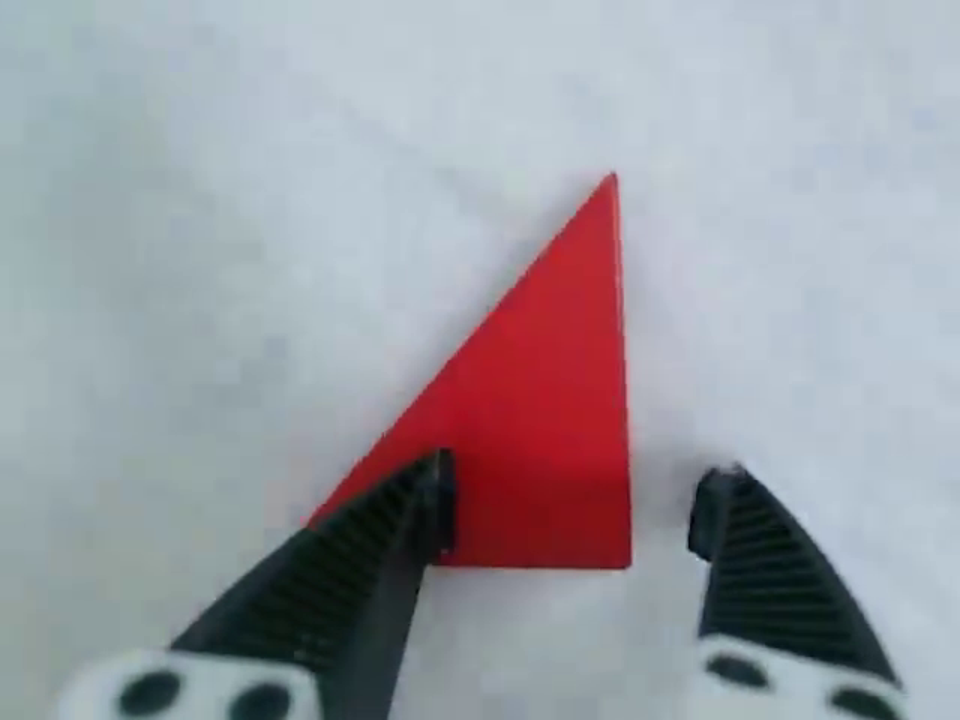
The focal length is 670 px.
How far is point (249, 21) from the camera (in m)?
0.128
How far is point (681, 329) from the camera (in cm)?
12.7
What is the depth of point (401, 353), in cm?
13.8
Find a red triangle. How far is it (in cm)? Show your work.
Position in the image: (528, 401)
Opposite edges: (462, 348), (629, 493)
Span in the image = sqrt((629 - 462)^2 + (493 - 348)^2) = 221 px
Physical span ≈ 4.2 cm
Depth = focal length * physical span / span in the image = 670 * 4.2 / 221 = 12.7 cm
